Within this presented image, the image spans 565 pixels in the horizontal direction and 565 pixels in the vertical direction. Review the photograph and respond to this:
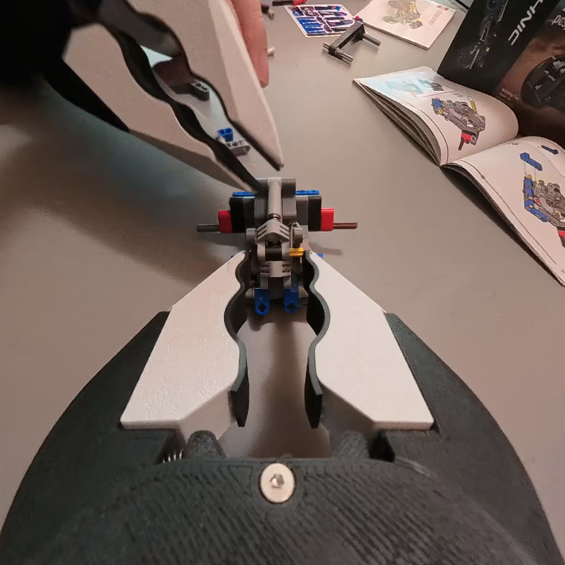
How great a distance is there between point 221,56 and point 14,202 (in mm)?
175

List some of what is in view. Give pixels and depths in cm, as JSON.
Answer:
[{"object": "open instruction booklet", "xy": [474, 144], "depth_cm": 26.6}, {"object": "grey table", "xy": [436, 281], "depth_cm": 20.2}, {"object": "dark toy box", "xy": [530, 27], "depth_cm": 25.2}, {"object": "sticker sheet", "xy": [320, 20], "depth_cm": 36.2}]

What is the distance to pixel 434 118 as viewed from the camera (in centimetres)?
25.9

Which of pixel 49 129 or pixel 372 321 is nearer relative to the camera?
pixel 372 321

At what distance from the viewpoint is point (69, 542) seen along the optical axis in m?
0.043

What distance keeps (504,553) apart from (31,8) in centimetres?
22.7

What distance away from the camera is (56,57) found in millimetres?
130

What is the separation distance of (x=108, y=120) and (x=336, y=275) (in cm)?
12.8

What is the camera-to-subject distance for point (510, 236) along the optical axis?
0.230m

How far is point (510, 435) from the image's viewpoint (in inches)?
6.34

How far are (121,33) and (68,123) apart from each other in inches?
5.75

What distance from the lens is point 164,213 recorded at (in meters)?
0.200

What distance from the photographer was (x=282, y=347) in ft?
0.550

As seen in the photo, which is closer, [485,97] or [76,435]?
[76,435]

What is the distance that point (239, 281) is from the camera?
0.360 feet

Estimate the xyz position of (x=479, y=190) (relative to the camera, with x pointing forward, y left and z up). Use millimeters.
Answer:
(250, -167, 78)

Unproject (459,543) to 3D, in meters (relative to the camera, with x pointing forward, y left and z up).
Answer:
(0.044, -0.026, -0.039)

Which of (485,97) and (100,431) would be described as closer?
(100,431)
